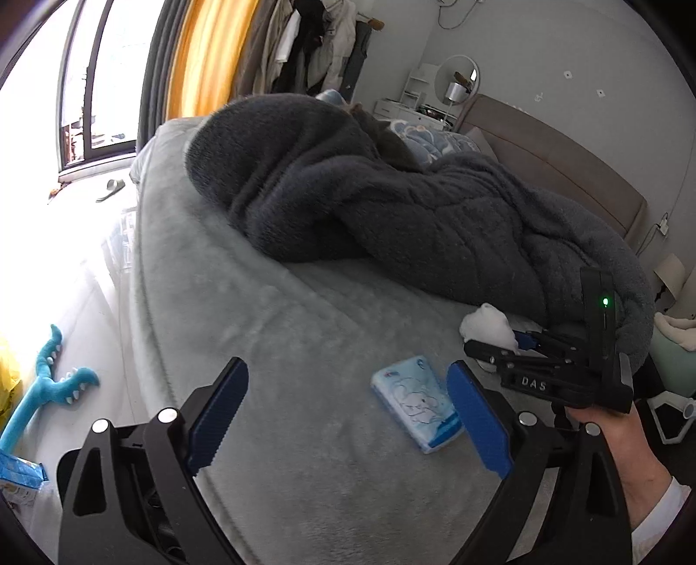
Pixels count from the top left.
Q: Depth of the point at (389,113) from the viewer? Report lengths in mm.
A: 1985 millimeters
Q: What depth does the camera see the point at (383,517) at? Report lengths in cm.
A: 11.8 centimeters
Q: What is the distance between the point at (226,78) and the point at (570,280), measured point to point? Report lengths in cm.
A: 194.9 centimeters
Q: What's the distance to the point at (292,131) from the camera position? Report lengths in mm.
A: 257 millimeters
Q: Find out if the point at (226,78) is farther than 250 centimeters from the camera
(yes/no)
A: No
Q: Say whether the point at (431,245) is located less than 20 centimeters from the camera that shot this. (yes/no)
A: No
